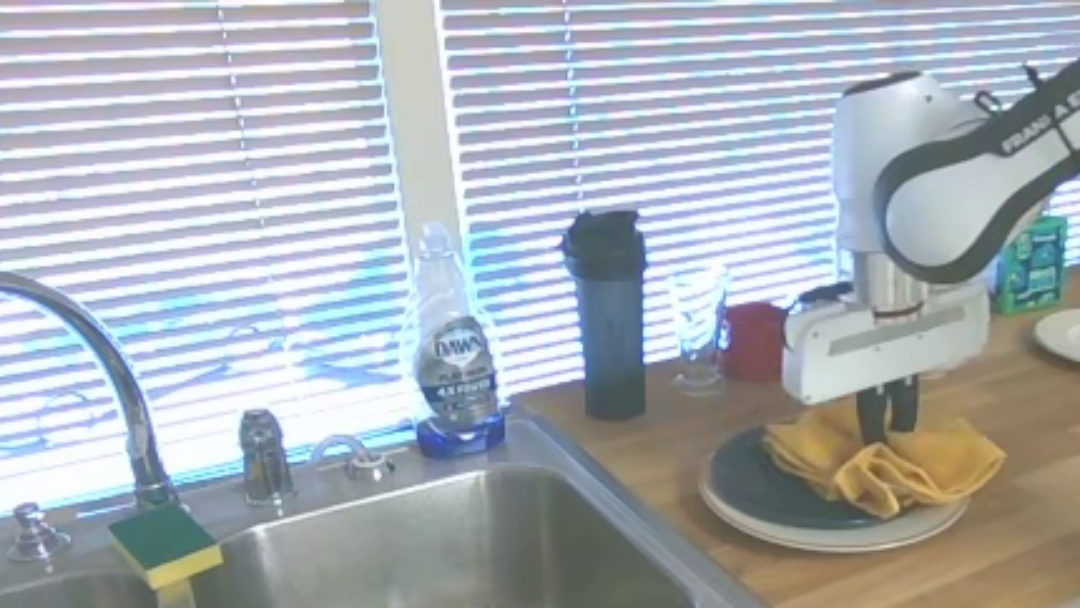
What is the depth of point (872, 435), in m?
0.929
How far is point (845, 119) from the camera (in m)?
0.785
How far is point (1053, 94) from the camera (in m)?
0.624
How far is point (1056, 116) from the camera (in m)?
0.627
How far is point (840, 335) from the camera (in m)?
0.850
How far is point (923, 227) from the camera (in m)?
0.686
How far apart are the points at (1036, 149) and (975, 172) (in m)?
0.040
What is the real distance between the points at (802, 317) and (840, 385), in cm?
7.1
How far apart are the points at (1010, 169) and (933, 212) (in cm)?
5.6
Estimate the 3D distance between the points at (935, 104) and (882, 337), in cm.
19.9
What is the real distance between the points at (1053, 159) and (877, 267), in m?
0.198
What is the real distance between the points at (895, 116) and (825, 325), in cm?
17.3
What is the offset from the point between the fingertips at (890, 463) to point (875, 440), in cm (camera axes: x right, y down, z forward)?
-1.8, -2.1, -1.7
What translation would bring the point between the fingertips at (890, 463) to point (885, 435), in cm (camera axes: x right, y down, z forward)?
-1.1, -2.6, -2.9
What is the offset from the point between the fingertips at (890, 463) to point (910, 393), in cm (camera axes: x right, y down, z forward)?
1.0, -6.5, -3.6
